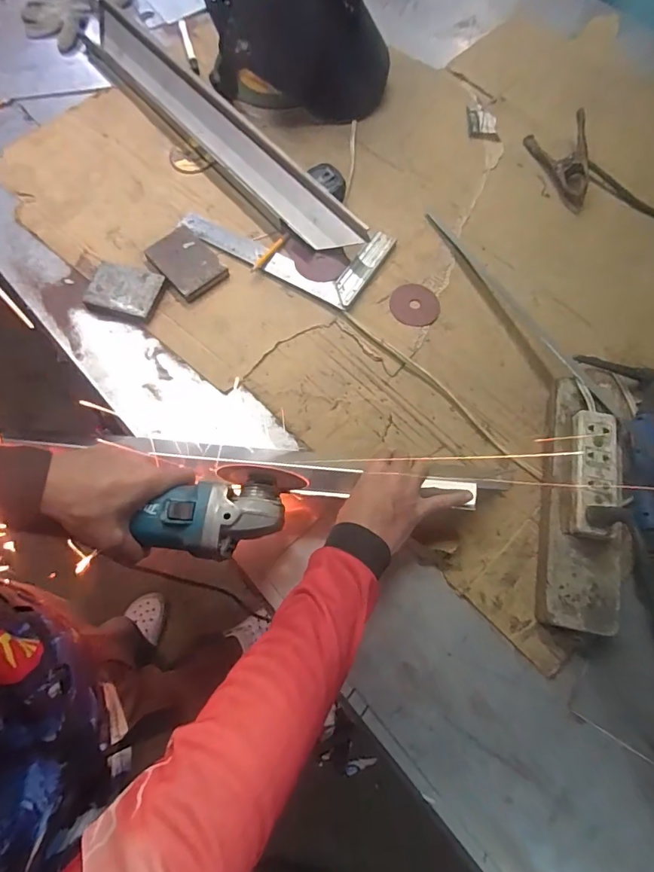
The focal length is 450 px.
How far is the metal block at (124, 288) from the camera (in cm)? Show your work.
Edges: (88, 284), (159, 297)
Real size ≈ 10.4 cm
Size in pixels = √((159 - 88)² + (297 - 284)²) = 72 px
Distance from the camera = focal length × real size / size in pixels = 450 × 10.4 / 72 = 65.0 cm
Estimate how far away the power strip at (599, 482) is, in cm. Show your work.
Edges: (598, 412), (595, 538)
Real size ≈ 14.6 cm
Size in pixels = √((598 - 595)² + (538 - 412)²) = 126 px
Distance from the camera = focal length × real size / size in pixels = 450 × 14.6 / 126 = 52.1 cm
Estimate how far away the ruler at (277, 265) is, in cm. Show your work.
Edges: (180, 224), (395, 245)
Real size ≈ 32.8 cm
Size in pixels = √((395 - 180)² + (245 - 224)²) = 216 px
Distance from the camera = focal length × real size / size in pixels = 450 × 32.8 / 216 = 68.3 cm
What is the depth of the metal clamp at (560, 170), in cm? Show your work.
Edges: (579, 108), (578, 213)
Real size ≈ 16.9 cm
Size in pixels = √((579 - 578)² + (213 - 108)²) = 105 px
Distance from the camera = focal length × real size / size in pixels = 450 × 16.9 / 105 = 72.4 cm
